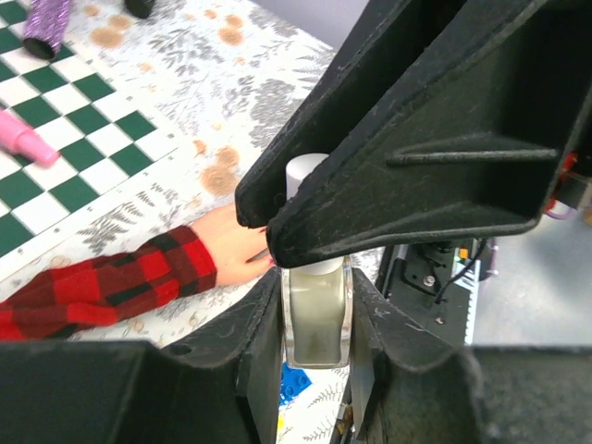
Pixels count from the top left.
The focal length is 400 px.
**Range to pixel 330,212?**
The depth is 9.4 centimeters.

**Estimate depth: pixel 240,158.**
Somewhere near 53.7 centimeters.

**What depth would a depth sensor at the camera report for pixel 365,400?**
It's 8.7 centimeters away.

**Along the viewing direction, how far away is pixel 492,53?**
9.1 centimeters or so.

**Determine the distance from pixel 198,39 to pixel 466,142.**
Close to 61.2 centimeters.

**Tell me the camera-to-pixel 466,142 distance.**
That's 10.2 centimeters.

